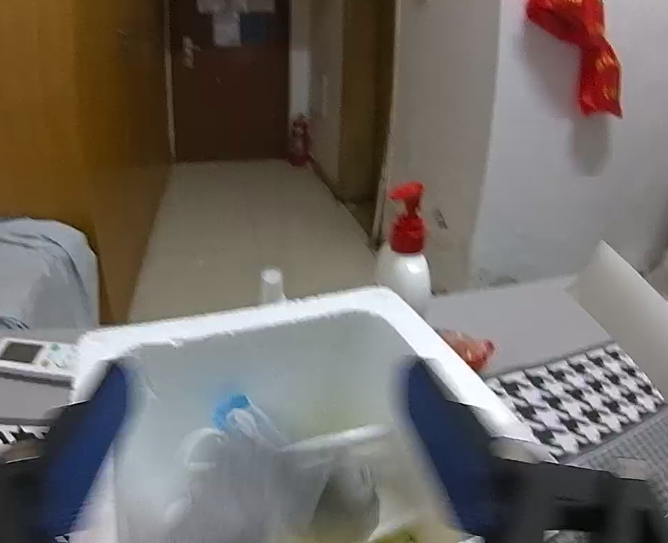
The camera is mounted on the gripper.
Prompt: how about the spot at (473, 366), is it farther than 0.2 meters from the camera
Response: Yes

Prompt: how about the spot at (607, 108), is it farther than 0.9 meters from the camera
Response: Yes

Prompt: how about the spot at (521, 33), is it farther than 2 meters from the camera
Response: No

Prompt: how about the spot at (444, 187), is it farther than 4 meters from the camera
Response: No

Prompt: how about the spot at (592, 68), is it farther than 0.6 meters from the camera
Response: Yes

